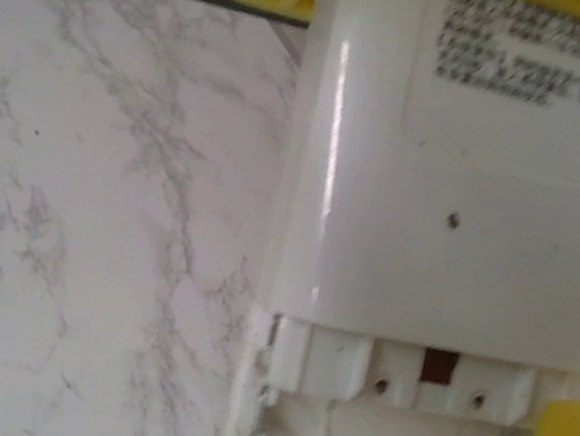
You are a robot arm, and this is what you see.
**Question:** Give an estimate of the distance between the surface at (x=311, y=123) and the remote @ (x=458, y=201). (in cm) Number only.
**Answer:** 2.3

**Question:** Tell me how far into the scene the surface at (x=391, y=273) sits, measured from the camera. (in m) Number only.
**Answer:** 0.083

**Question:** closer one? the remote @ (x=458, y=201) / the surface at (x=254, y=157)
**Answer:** remote @ (x=458, y=201)

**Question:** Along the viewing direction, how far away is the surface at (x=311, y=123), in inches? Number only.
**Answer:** 3.3

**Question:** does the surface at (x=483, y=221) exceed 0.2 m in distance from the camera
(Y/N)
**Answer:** N

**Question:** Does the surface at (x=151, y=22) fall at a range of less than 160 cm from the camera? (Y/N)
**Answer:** Y

